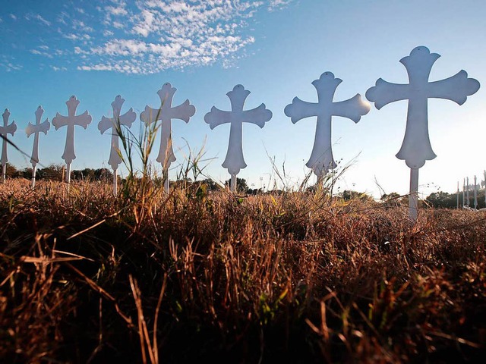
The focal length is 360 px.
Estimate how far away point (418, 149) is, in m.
2.64
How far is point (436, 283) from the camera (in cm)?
114.7
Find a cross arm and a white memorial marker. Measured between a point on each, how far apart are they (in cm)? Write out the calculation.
Cross arm: pixel (454, 87), depth ≈ 260.7 cm
White memorial marker: pixel (419, 108), depth ≈ 265.8 cm
Gap in the image plane ≈ 26.7 cm
Depth gap = 265.8 - 260.7 = 5.1 cm
Total distance = √(gap in the image plane² + depth gap²) = √(26.7² + 5.1²) = 27.2 cm
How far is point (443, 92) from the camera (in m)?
2.63
